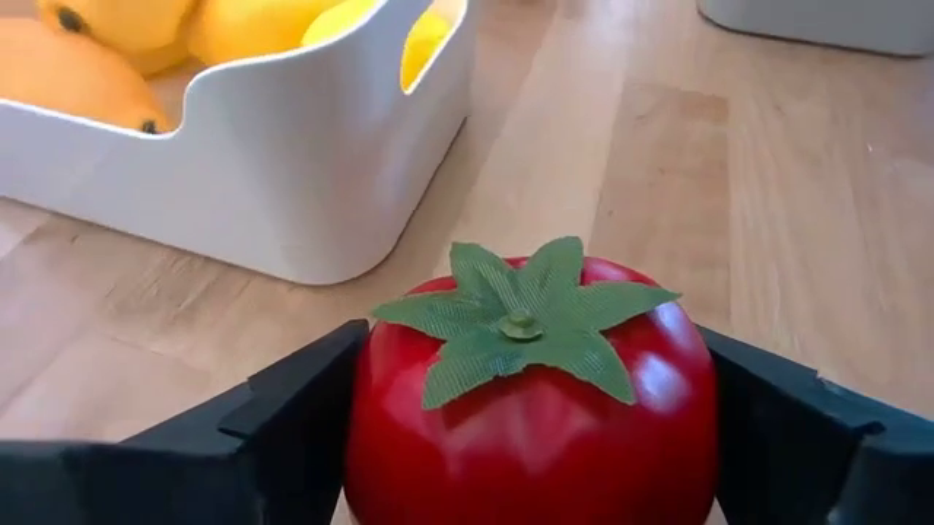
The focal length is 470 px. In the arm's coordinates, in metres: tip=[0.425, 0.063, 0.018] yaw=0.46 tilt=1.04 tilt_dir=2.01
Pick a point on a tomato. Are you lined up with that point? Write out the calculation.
Tomato: pixel (533, 452)
Where the gripper would land if it went straight down: (514, 349)
Error right in the image ≈ -0.004 m
Error up in the image ≈ -0.035 m
Image right, in the arm's axes = (cos(yaw), sin(yaw)) = (cos(0.46), sin(0.46)) = (0.896, 0.444)
Image up, in the arm's axes = (-sin(yaw), cos(yaw)) = (-0.444, 0.896)
Move = error right × image right + error up × image up = -0.004 × (0.896, 0.444) + (-0.035) × (-0.444, 0.896) = (0.012, -0.033) m
Target = tip + move = (0.425, 0.063) + (0.012, -0.033) = (0.437, 0.030) m
Length of the move = √(0.012² + (-0.033)²) = 0.035 m
Lined up (within 0.02 m)? 0.035 ≥ 0.02, so no
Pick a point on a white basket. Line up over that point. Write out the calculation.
White basket: pixel (280, 184)
Where the gripper would land if it went straight down: (514, 349)
Error right in the image ≈ -0.057 m
Error up in the image ≈ 0.034 m
Image right, in the arm's axes = (cos(yaw), sin(yaw)) = (cos(0.46), sin(0.46)) = (0.896, 0.444)
Image up, in the arm's axes = (-sin(yaw), cos(yaw)) = (-0.444, 0.896)
Move = error right × image right + error up × image up = -0.057 × (0.896, 0.444) + 0.034 × (-0.444, 0.896) = (-0.066, 0.005) m
Target = tip + move = (0.425, 0.063) + (-0.066, 0.005) = (0.359, 0.068) m
Length of the move = √((-0.066)² + 0.005²) = 0.066 m
Lined up to begin with (within 0.02 m)? 0.066 ≥ 0.02, so no
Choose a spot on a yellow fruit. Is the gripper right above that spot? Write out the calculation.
Yellow fruit: pixel (66, 75)
Where the gripper would land if it went straight down: (514, 349)
Error right in the image ≈ -0.131 m
Error up in the image ≈ 0.078 m
Image right, in the arm's axes = (cos(yaw), sin(yaw)) = (cos(0.46), sin(0.46)) = (0.896, 0.444)
Image up, in the arm's axes = (-sin(yaw), cos(yaw)) = (-0.444, 0.896)
Move = error right × image right + error up × image up = -0.131 × (0.896, 0.444) + 0.078 × (-0.444, 0.896) = (-0.152, 0.012) m
Target = tip + move = (0.425, 0.063) + (-0.152, 0.012) = (0.273, 0.075) m
Length of the move = √((-0.152)² + 0.012²) = 0.152 m
Lined up (within 0.02 m)? 0.152 ≥ 0.02, so no
